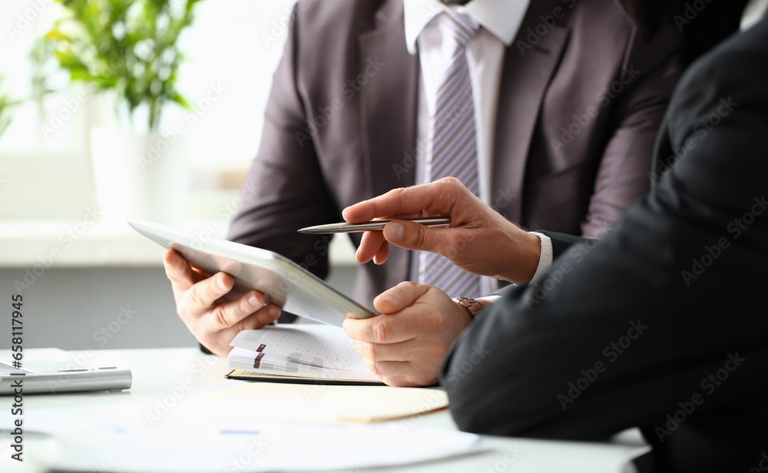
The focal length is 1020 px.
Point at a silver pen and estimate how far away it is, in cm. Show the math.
Location: (375, 224)
Edges: (298, 230), (450, 218)
Apparent size = sqrt((450 - 298)**2 + (230 - 218)**2) = 152 px
Real size ~ 13.2 cm
Depth = focal length * real size / apparent size = 1020 * 13.2 / 152 = 88.6 cm
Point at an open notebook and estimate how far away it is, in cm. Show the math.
Location: (299, 355)
Edges: (231, 351), (377, 377)
Apparent size = sqrt((377 - 231)**2 + (377 - 351)**2) = 148 px
Real size ~ 12.9 cm
Depth = focal length * real size / apparent size = 1020 * 12.9 / 148 = 88.9 cm
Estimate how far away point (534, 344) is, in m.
0.692
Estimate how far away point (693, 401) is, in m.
0.698
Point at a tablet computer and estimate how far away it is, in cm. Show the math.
Location: (257, 273)
Edges: (128, 220), (375, 315)
Apparent size = sqrt((375 - 128)**2 + (315 - 220)**2) = 265 px
Real size ~ 21.8 cm
Depth = focal length * real size / apparent size = 1020 * 21.8 / 265 = 83.9 cm
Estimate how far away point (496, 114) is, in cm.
131.6
